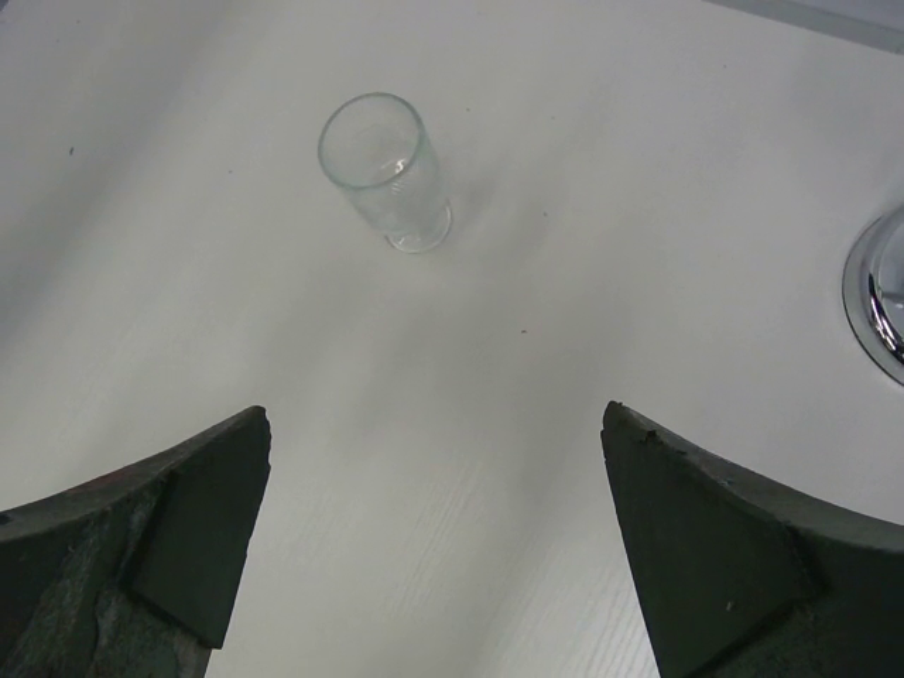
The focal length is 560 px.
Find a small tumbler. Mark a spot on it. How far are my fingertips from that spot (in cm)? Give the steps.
Where the fingertips would meet: at (438, 419), depth ~ 14.9 cm
Small tumbler: at (375, 149), depth ~ 37.5 cm
Ahead = object depth - fingertip depth = 37.5 - 14.9 = 22.6 cm
Right of the fingertips ~ -4.9 cm
Down from the fingertips ~ -15.2 cm
Distance = sqrt(ahead**2 + right**2 + down**2) = sqrt(22.6**2 + (-4.9)**2 + (-15.2)**2) = 27.7 cm
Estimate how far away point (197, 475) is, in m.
0.103
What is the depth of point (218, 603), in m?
0.113
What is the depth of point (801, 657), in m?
0.070
